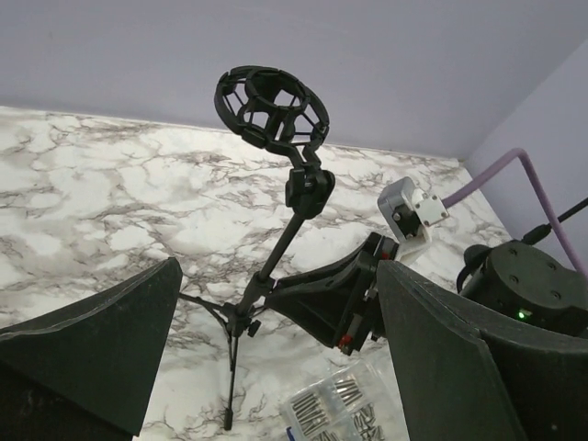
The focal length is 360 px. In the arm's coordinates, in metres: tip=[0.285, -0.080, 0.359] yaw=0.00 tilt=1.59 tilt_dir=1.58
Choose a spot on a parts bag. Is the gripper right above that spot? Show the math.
Parts bag: at (335, 408)
Where the gripper would land: (181, 433)
Gap right in the image ~ 0.187 m
Gap up in the image ~ 0.040 m
Image right, in the arm's axes = (cos(yaw), sin(yaw)) = (cos(0.00), sin(0.00)) = (1.000, 0.000)
Image up, in the arm's axes = (-sin(yaw), cos(yaw)) = (0.000, 1.000)
Move = gap right * image right + gap up * image up = 0.187 * (1.000, 0.000) + 0.040 * (0.000, 1.000) = (0.187, 0.040) m
Target = tip + move = (0.285, -0.080) + (0.187, 0.040) = (0.472, -0.040) m
Distance to move = sqrt(0.187**2 + 0.040**2) = 0.191 m
Lined up (within 0.02 m)? 0.191 >= 0.02, so no
